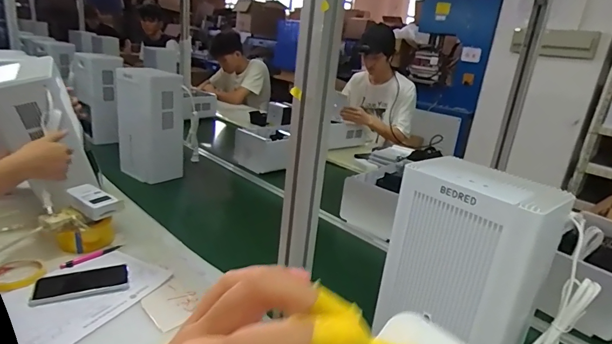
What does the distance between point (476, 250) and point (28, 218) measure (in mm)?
1080

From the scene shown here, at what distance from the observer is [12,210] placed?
104.3 centimetres

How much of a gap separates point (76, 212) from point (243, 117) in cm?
159.2

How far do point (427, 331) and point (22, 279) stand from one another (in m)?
0.845

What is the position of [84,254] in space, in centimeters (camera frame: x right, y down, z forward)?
(-49.1, 18.4, 86.0)

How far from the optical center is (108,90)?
1674 mm

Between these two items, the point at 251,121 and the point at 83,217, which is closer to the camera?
the point at 83,217

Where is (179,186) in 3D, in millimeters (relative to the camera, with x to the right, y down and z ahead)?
(-434, 51, 1330)

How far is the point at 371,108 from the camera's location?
82.83 inches

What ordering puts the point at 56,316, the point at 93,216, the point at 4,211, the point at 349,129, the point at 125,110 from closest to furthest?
the point at 56,316, the point at 93,216, the point at 4,211, the point at 125,110, the point at 349,129

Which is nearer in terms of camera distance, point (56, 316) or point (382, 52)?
point (56, 316)

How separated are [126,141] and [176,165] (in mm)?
185

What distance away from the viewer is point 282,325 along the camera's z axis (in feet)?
0.426

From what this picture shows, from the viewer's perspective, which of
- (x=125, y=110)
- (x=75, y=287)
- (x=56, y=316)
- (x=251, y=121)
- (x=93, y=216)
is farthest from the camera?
(x=251, y=121)

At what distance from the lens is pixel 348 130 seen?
193.8 cm

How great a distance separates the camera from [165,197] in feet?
4.330

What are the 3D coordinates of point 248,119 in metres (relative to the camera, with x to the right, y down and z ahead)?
(-0.340, -0.308, 2.296)

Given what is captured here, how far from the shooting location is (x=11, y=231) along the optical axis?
3.060 ft

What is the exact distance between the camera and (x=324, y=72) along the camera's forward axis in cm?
50.5

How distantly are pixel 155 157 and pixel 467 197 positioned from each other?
1147mm

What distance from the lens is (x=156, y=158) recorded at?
4.502ft

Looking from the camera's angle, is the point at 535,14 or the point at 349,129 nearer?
the point at 535,14

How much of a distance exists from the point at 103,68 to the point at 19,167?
96.7 centimetres
